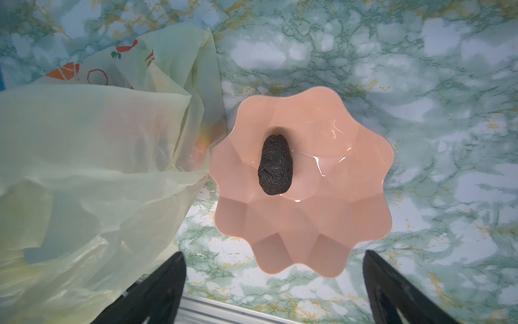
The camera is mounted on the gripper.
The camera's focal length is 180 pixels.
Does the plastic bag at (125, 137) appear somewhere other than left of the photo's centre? no
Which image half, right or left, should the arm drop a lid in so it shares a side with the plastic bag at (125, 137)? left
